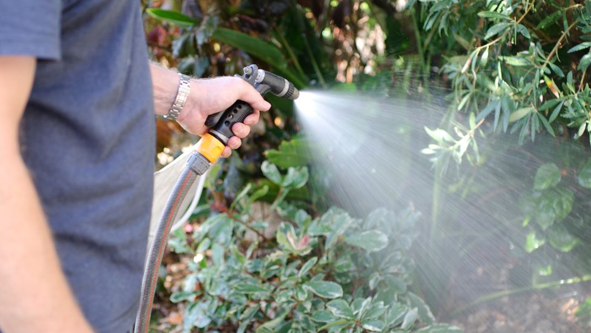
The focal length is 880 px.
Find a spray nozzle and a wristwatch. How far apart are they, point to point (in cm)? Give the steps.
Spray nozzle: at (262, 88), depth ≈ 124.6 cm
Wristwatch: at (180, 97), depth ≈ 120.3 cm
Offset across the image ≈ 11.3 cm
Depth offset = 124.6 - 120.3 = 4.3 cm
Straight-line distance = sqrt(offset across the image^2 + depth offset^2) = sqrt(11.3^2 + 4.3^2) = 12.1 cm
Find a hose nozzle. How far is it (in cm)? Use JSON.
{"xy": [269, 82], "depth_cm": 124.7}
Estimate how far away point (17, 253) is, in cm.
82.3
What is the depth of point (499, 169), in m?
1.54
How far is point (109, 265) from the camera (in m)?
0.93
